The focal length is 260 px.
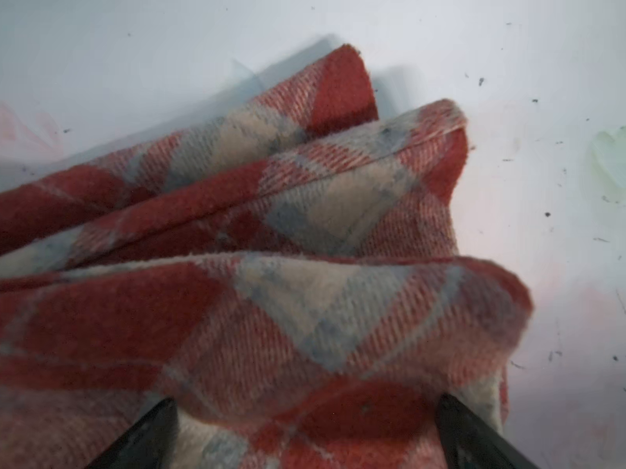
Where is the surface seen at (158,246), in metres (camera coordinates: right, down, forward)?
(-0.054, 0.004, 0.090)

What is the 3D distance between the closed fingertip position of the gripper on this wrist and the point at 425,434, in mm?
42

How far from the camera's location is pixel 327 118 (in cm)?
10.6

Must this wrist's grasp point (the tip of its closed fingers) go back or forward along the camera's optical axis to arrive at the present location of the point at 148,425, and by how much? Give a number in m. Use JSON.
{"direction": "back", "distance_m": 0.018}

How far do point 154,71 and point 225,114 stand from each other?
1.26 inches

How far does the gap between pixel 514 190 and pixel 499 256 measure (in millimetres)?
34

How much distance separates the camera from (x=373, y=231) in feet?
0.32

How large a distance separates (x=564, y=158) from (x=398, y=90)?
104mm

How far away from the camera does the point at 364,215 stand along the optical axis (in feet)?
0.32

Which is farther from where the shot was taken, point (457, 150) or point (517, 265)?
point (517, 265)

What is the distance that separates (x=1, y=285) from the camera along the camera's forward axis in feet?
0.24

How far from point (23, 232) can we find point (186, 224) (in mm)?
55

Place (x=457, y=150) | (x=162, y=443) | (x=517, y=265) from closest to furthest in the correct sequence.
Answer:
(x=162, y=443) → (x=457, y=150) → (x=517, y=265)

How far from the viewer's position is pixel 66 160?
0.10 meters

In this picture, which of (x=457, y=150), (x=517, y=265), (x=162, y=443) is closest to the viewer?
(x=162, y=443)

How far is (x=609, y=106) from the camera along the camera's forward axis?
160 mm

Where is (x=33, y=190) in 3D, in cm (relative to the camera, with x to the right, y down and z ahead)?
(-9.5, -1.4, 8.8)

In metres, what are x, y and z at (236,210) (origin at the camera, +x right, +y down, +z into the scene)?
(-0.027, -0.008, 0.093)

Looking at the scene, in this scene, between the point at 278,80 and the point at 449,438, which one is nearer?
the point at 449,438

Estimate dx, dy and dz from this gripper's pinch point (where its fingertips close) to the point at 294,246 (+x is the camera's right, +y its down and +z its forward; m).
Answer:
(-0.004, -0.053, 0.006)

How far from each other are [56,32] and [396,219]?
137 millimetres

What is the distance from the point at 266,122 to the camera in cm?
10.2

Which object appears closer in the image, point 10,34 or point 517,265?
point 10,34

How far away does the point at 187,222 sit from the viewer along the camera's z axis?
0.297 feet

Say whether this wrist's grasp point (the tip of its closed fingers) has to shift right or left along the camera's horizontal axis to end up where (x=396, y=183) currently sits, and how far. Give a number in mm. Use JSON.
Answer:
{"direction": "right", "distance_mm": 33}

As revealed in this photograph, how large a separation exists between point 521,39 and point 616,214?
0.11 metres

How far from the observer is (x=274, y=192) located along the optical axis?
9.3 centimetres
